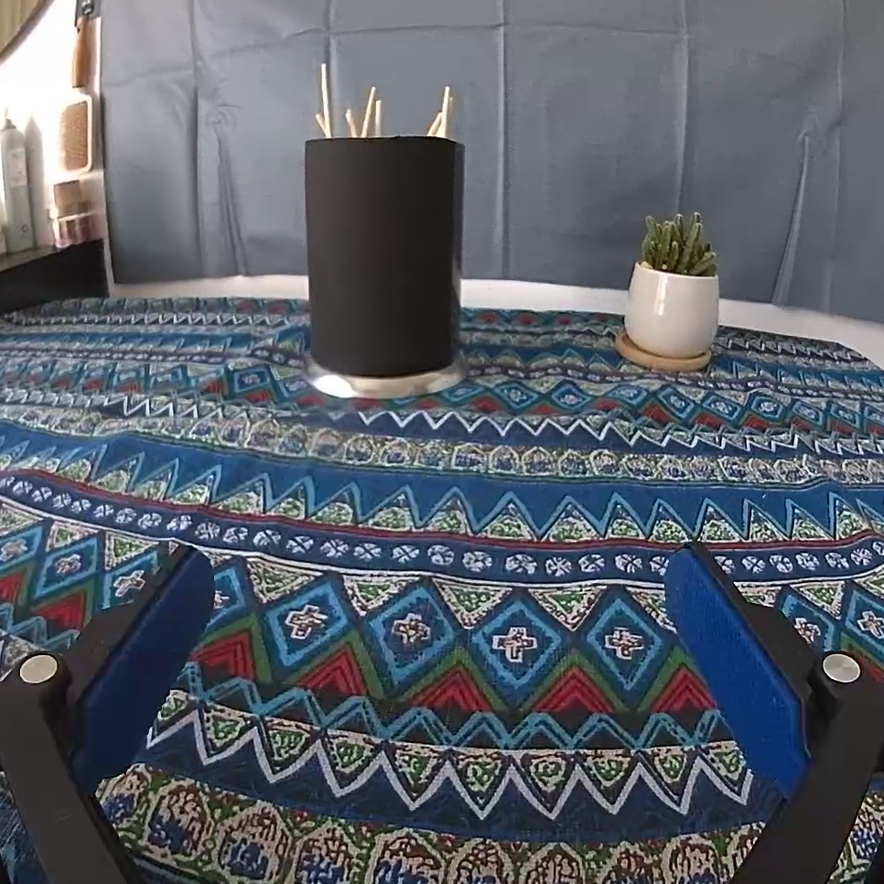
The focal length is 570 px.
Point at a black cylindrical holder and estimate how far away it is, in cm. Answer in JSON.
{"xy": [385, 202], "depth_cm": 32.2}
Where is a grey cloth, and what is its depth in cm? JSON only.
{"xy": [650, 25], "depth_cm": 50.0}
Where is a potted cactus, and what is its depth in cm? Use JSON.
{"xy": [674, 276], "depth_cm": 39.2}
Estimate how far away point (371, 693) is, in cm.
15.2
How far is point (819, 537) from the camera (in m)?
0.213
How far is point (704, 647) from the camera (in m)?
0.088
